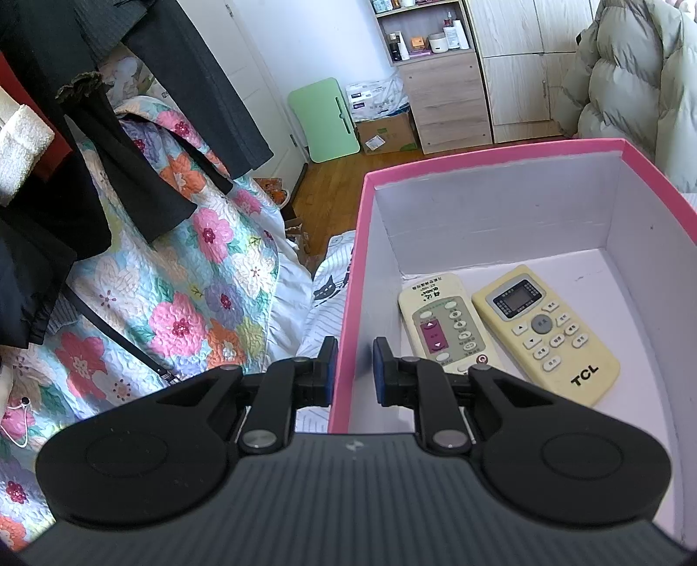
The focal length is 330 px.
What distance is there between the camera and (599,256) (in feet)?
0.729

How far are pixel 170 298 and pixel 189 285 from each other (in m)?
0.135

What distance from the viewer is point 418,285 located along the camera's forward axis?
0.828ft

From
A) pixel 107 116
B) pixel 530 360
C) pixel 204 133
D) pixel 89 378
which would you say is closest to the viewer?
pixel 530 360

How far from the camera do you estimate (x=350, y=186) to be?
74.52 inches

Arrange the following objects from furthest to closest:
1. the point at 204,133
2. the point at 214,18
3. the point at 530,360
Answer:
the point at 214,18 → the point at 204,133 → the point at 530,360

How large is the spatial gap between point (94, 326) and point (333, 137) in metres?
1.992

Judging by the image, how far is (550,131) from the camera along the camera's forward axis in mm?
1553

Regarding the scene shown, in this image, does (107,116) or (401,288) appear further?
(107,116)

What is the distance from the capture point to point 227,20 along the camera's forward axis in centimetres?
143.6

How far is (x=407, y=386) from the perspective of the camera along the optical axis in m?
0.094

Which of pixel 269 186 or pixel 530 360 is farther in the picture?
pixel 269 186

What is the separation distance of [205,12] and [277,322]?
5.571ft

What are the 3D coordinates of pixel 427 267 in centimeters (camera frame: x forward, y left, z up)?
(27.0, -6.4, 0.0)

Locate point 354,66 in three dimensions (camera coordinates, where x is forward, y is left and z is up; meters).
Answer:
(1.763, -0.023, 1.265)

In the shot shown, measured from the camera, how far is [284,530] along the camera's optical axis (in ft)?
0.122

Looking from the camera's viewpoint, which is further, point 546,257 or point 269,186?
point 269,186

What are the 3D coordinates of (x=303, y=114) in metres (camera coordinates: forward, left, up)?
(2.060, 0.328, 1.062)

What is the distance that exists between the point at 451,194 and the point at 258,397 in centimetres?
18.9

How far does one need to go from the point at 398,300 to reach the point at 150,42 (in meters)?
0.814

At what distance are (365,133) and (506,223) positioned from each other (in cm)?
193.7

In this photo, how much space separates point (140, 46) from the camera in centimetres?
51.9

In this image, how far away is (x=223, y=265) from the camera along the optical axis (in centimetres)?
90.9
